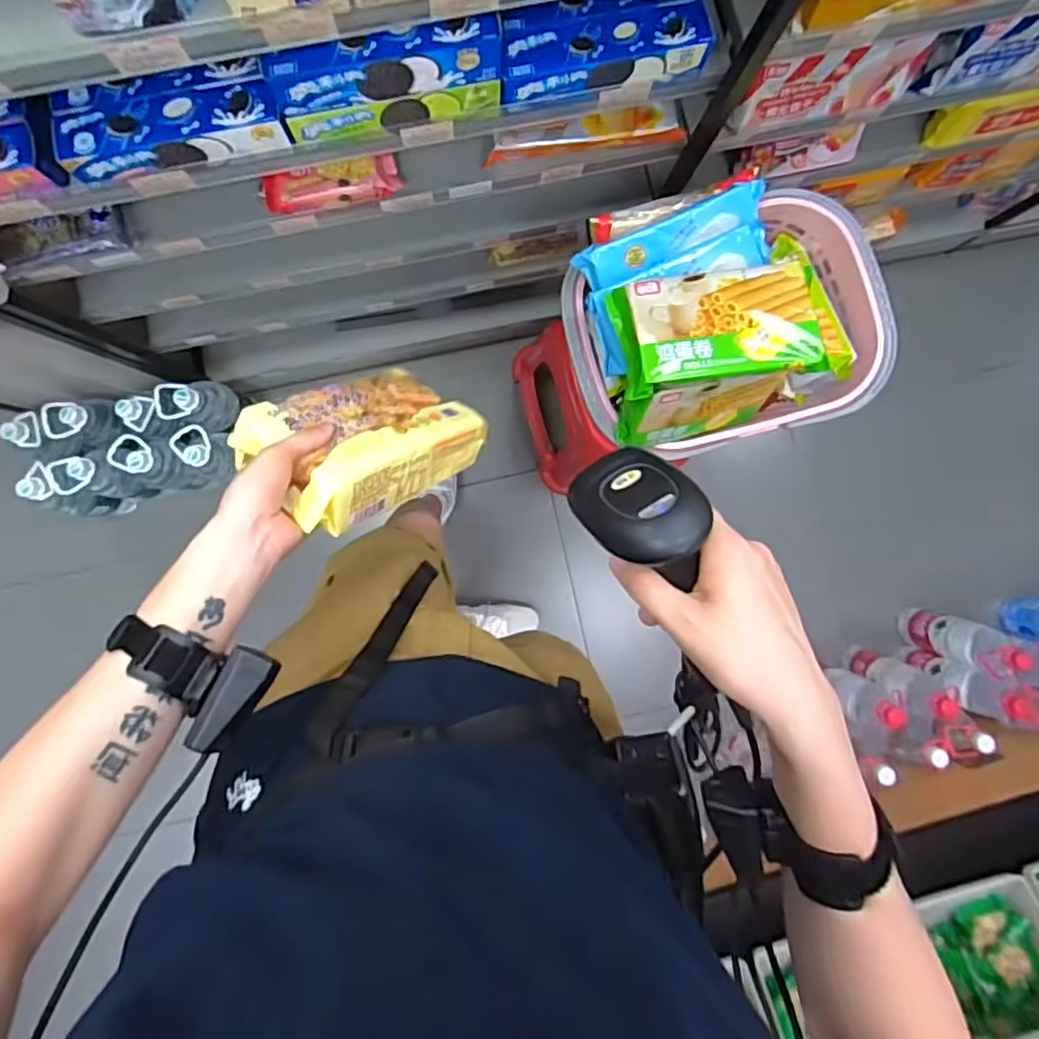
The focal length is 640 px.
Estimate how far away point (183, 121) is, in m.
0.604
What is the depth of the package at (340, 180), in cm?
77.4
